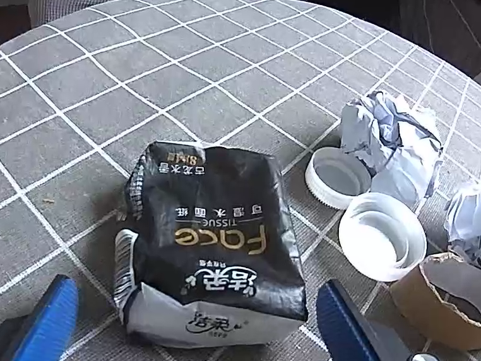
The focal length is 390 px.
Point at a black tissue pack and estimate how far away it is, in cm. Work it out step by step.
Pixel: (210, 248)
Endpoints: (115, 244), (296, 244)
Apparent size = 296 - 115 = 181 px
Real size ≈ 5.9 cm
Distance from the camera = focal length × real size / apparent size = 390 × 5.9 / 181 = 12.7 cm
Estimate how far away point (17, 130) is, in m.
0.169
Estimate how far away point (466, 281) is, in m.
0.126
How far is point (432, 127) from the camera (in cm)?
16.4
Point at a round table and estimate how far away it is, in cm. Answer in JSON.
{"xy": [71, 116], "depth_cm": 18.1}
